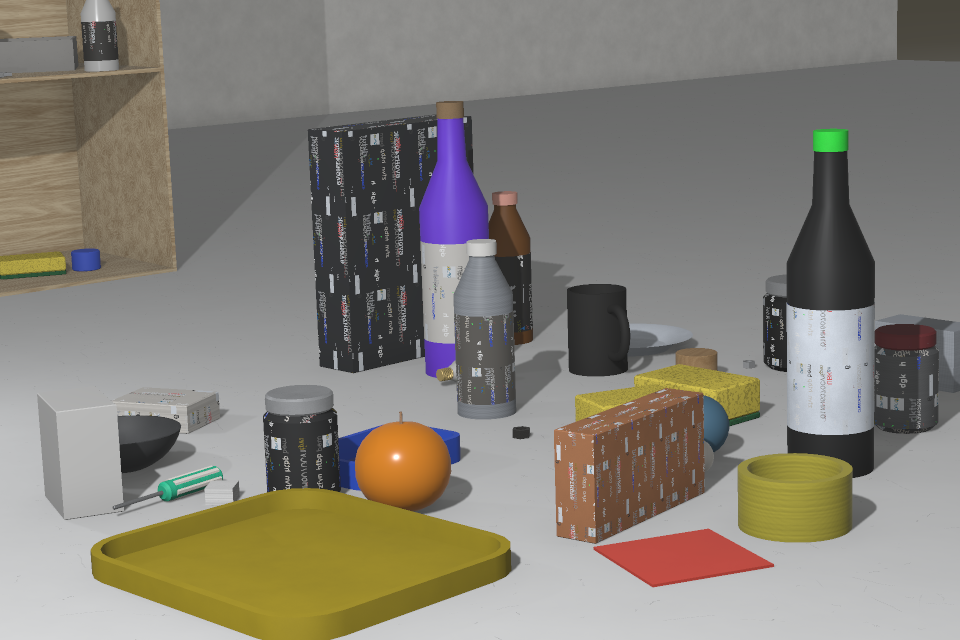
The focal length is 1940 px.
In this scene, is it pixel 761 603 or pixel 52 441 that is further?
pixel 52 441

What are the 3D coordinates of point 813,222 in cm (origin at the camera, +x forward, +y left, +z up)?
(167.2, -28.8, 8.4)

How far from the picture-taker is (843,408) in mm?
1678

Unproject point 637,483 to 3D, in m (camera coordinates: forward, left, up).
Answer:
(1.573, -0.128, -0.133)

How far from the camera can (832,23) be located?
6895 millimetres

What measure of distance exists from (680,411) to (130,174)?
1566 millimetres

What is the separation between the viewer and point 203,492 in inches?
67.61

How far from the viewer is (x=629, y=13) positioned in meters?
6.290

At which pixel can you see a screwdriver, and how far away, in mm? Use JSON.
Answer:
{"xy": [181, 485], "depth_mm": 1692}

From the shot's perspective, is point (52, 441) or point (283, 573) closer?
point (283, 573)

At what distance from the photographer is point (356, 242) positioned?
7.080ft

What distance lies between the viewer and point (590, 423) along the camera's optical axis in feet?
5.094

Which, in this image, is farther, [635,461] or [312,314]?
[312,314]

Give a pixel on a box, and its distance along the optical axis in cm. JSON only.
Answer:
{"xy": [628, 464], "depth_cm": 156.0}

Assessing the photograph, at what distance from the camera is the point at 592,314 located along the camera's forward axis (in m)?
2.108

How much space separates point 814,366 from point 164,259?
58.30 inches

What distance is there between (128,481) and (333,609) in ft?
1.553

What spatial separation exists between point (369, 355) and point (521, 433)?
0.374 metres

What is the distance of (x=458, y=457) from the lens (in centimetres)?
178.9
